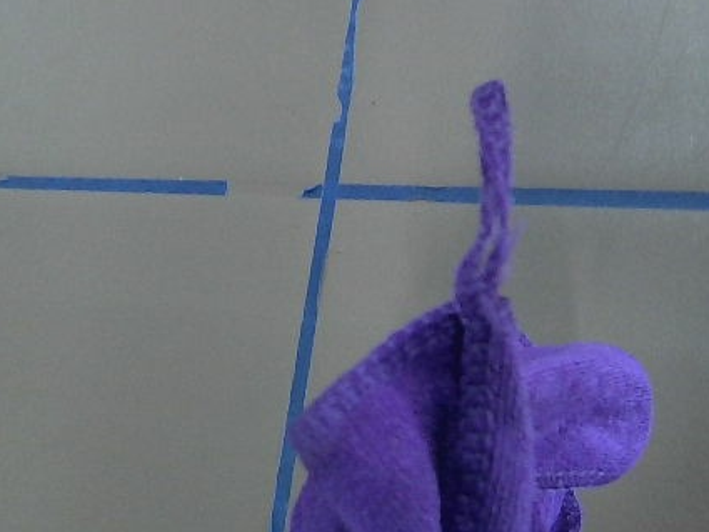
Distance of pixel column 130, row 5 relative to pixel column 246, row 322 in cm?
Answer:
It comes to 26cm.
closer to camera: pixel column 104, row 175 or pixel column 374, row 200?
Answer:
I'd say pixel column 374, row 200.
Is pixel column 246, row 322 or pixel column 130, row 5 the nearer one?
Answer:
Pretty sure it's pixel column 246, row 322.
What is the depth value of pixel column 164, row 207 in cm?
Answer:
About 51cm from the camera.
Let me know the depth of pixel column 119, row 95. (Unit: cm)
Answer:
The depth is 55cm.
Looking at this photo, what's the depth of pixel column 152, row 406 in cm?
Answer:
Somewhere near 48cm.
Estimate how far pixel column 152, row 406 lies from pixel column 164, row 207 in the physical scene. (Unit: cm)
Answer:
Roughly 13cm.
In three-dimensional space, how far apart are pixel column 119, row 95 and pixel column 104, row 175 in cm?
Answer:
Somewhere around 6cm.
